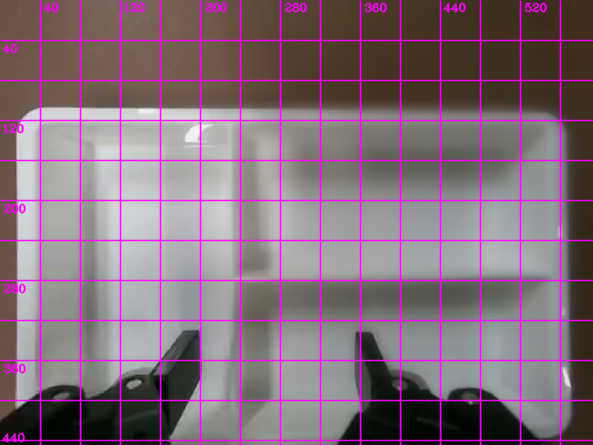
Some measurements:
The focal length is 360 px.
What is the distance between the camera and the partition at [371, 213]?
Around 18.7 centimetres
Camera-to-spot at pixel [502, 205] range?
Around 18.6 centimetres
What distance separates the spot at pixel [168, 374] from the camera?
Around 11.2 centimetres
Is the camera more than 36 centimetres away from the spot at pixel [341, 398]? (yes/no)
No
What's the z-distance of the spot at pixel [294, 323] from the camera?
Around 18.4 centimetres
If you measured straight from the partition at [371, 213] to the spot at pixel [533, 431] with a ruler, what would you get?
Around 12.1 centimetres
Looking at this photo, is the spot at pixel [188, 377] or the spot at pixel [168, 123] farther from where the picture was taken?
The spot at pixel [168, 123]
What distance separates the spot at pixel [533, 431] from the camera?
Around 15.8 centimetres
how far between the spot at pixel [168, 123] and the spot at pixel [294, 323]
Around 11.3 centimetres
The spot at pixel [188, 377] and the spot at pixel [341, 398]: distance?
Around 8.6 centimetres
